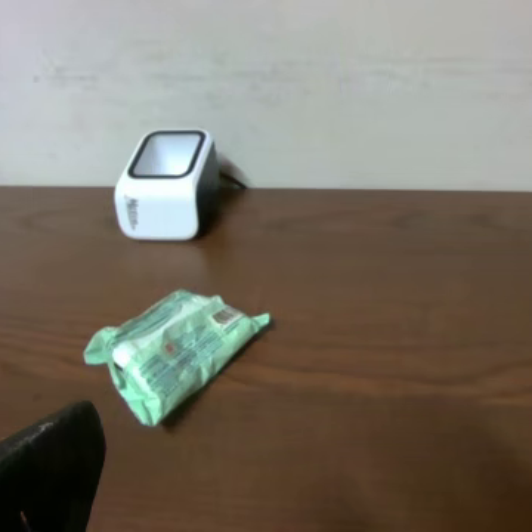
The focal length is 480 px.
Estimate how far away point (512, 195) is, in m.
0.577
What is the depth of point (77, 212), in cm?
57.9
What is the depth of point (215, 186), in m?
0.557
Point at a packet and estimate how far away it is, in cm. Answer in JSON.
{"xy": [164, 353], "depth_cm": 30.5}
